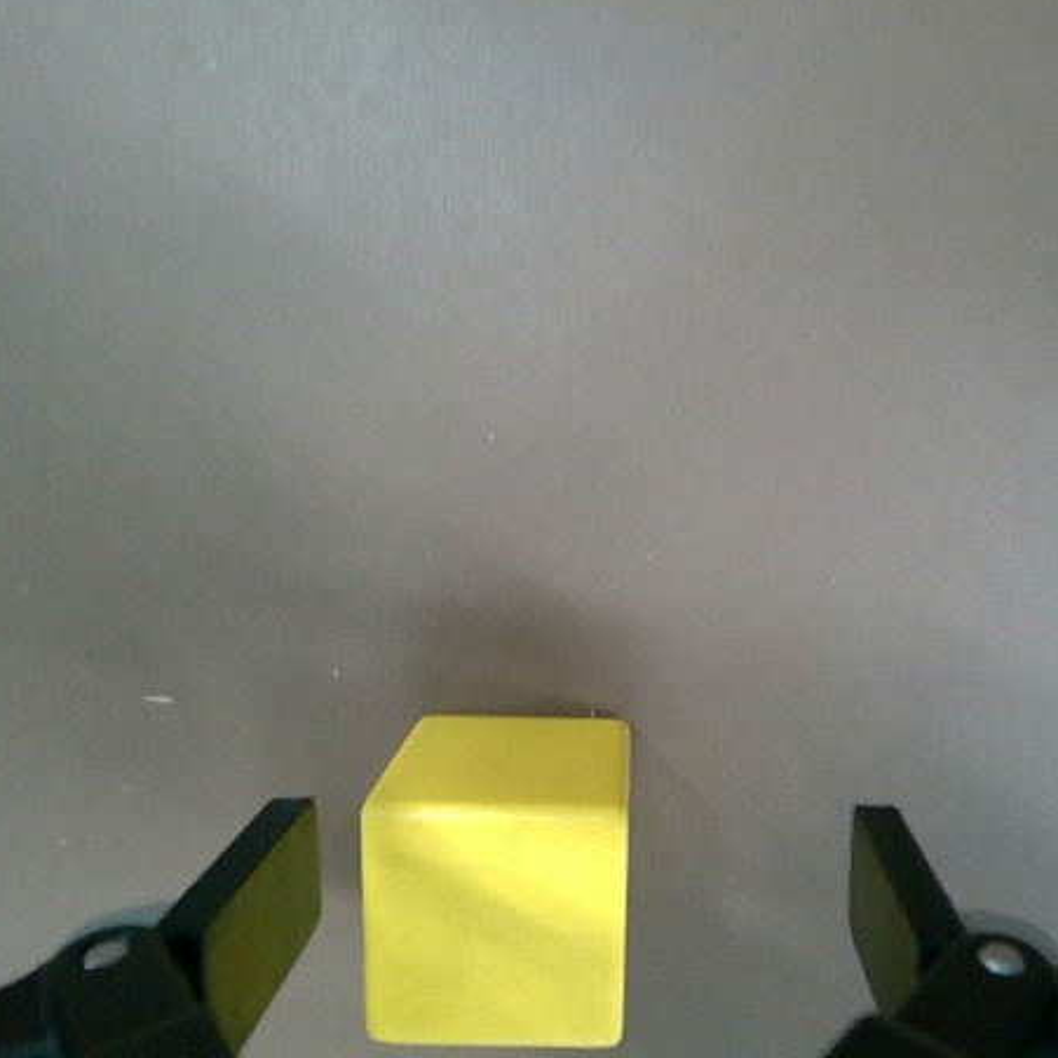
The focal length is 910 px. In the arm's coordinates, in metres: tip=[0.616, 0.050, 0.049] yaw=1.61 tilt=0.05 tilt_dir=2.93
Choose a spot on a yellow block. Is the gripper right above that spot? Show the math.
Yellow block: at (496, 880)
Spot straight below the gripper: (593, 829)
Offset right in the image ~ -0.017 m
Offset up in the image ~ -0.009 m
Image right, in the arm's axes = (cos(yaw), sin(yaw)) = (cos(1.61), sin(1.61)) = (-0.039, 0.999)
Image up, in the arm's axes = (-sin(yaw), cos(yaw)) = (-0.999, -0.039)
Move = offset right * image right + offset up * image up = -0.017 * (-0.039, 0.999) + (-0.009) * (-0.999, -0.039) = (0.010, -0.017) m
Target = tip + move = (0.616, 0.050) + (0.010, -0.017) = (0.626, 0.033) m
Distance to move = sqrt(0.010**2 + (-0.017)**2) = 0.01972 m
Lined up (within 0.02 m)? 0.01972 < 0.02, so yes
